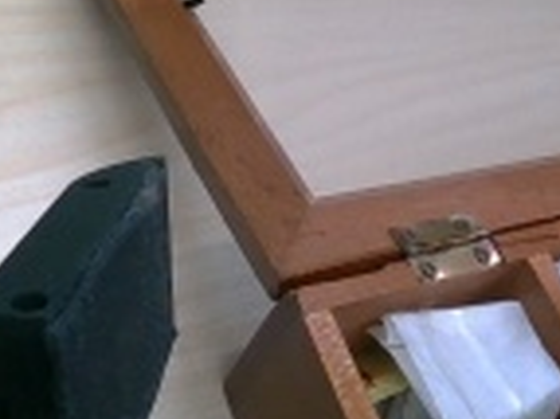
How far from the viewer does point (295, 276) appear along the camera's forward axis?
178mm

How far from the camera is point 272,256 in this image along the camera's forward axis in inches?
7.07

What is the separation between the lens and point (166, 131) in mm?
251

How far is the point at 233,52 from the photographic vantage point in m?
0.253

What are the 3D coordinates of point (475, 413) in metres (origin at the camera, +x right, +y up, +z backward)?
(0.040, -0.042, -0.173)

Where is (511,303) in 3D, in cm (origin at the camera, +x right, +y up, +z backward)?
(5.6, -2.3, -20.2)

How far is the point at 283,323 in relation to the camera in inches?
7.05

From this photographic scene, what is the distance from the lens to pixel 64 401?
7.1cm

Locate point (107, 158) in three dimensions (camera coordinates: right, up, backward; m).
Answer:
(-0.047, 0.014, -0.239)

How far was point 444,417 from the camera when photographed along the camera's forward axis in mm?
170

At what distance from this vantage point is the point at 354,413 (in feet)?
0.531

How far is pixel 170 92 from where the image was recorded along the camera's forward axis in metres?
0.212
